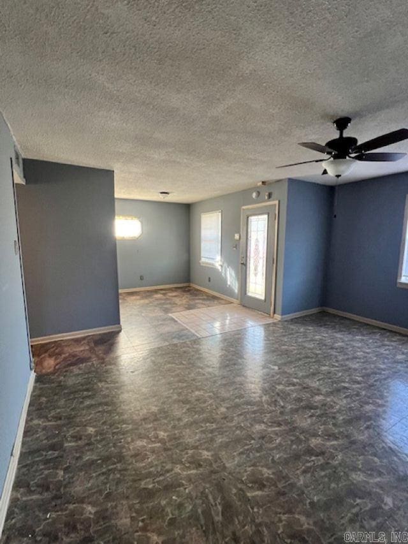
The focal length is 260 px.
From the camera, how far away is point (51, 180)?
345cm

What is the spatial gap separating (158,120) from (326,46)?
1.34 m

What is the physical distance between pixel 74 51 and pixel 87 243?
270 centimetres

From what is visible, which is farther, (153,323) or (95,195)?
(153,323)

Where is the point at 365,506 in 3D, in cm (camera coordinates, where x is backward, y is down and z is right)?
(-144, 131, 90)

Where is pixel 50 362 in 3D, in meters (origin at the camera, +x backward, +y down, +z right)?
(-3.06, 1.08, -1.83)

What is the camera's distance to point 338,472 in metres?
1.65

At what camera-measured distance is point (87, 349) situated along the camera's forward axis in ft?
11.2

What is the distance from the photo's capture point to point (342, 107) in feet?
6.37

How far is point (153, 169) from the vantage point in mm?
3781

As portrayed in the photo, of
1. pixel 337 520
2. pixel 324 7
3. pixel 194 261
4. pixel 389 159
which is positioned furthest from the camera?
pixel 194 261

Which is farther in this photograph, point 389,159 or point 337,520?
point 389,159

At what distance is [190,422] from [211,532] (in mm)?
802

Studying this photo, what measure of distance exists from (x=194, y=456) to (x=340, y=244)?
4.51 meters

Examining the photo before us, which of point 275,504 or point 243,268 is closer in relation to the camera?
point 275,504

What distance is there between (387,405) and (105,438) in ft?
7.88

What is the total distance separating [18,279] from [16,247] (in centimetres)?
29

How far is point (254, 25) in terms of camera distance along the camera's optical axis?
3.90 ft

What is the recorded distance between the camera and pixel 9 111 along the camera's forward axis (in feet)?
6.69

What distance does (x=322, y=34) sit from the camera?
1.24 metres

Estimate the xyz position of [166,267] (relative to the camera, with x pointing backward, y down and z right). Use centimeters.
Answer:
(-738, -13, -109)

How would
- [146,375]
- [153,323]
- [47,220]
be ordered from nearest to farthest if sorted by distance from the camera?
[146,375] → [47,220] → [153,323]

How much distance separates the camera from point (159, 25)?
1.19m
